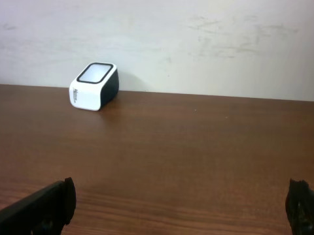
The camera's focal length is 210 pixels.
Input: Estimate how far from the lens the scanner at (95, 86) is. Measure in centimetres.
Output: 50.8 cm.
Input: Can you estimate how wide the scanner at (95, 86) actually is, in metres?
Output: 0.124 m.
